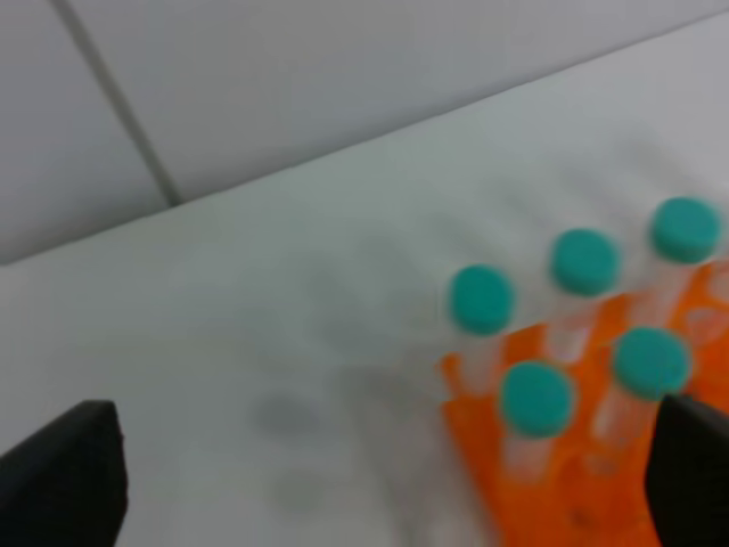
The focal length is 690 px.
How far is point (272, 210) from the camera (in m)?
0.40
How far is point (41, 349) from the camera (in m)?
0.34
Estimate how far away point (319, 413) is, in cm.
30.8
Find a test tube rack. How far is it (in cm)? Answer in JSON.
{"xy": [588, 498], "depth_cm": 26.9}
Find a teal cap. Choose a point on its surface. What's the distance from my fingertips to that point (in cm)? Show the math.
Where the fingertips would meet: at (391, 445), depth ≈ 12.4 cm
Teal cap: at (538, 393), depth ≈ 20.2 cm
Forward = object depth - fingertip depth = 20.2 - 12.4 = 7.8 cm
Right of the fingertips ≈ 4.5 cm
Down from the fingertips ≈ 0.4 cm
Straight-line distance = √(forward² + right² + down²) = √(7.8² + 4.5² + 0.4²) = 9.0 cm
